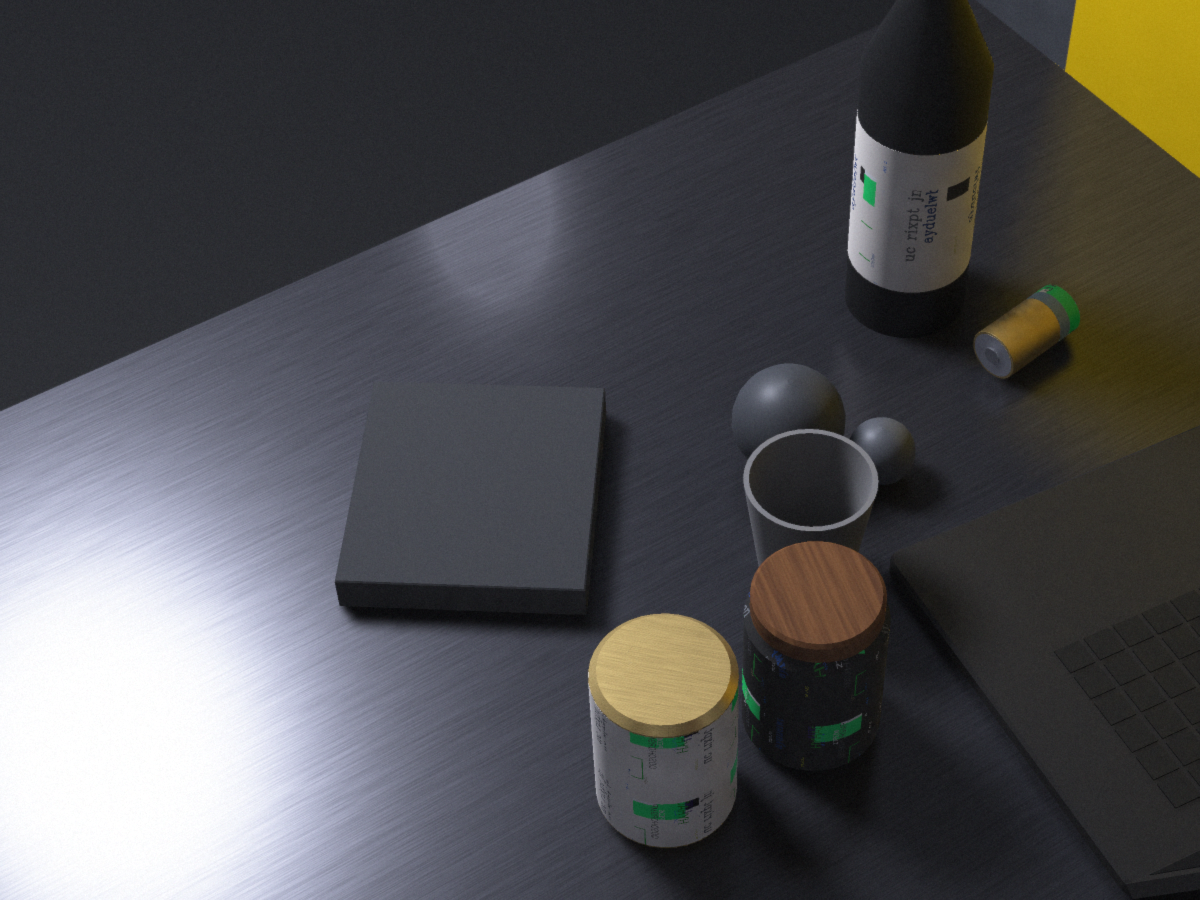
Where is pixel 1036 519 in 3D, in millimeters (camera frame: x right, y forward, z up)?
(250, 1226, -40)

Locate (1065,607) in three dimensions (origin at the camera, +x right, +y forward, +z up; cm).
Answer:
(25.8, 118.4, -8.7)

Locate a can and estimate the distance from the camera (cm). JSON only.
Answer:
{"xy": [664, 729], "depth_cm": 102.5}

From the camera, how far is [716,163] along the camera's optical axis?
4.783 feet

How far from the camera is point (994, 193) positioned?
142.7 centimetres

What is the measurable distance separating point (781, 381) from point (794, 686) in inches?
8.78

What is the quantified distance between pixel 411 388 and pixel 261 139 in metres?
1.730

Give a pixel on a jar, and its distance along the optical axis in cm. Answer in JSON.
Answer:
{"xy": [814, 655], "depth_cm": 105.5}

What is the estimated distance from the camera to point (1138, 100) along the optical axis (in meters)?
1.668

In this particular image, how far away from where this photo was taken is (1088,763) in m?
1.116

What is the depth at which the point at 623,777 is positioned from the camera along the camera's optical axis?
106.3cm

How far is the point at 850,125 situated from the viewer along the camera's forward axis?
1479 millimetres

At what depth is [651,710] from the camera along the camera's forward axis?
3.381 feet

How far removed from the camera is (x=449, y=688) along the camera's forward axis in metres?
1.178

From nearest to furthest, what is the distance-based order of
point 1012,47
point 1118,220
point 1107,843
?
point 1107,843
point 1118,220
point 1012,47

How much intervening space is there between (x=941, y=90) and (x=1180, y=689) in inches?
13.97

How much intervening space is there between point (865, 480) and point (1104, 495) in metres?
0.160

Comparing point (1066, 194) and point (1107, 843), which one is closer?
point (1107, 843)

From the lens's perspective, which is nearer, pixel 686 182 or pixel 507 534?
pixel 507 534
